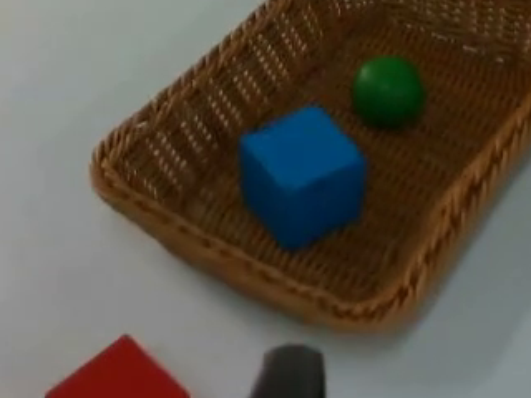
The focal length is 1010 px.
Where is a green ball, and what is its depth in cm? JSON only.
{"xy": [387, 90], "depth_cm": 60.3}
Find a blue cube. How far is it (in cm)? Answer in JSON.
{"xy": [301, 165], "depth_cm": 53.4}
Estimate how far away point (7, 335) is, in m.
0.540
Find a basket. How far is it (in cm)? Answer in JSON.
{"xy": [500, 43], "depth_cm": 67.0}
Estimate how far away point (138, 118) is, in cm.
56.6
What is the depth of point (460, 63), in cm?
67.4
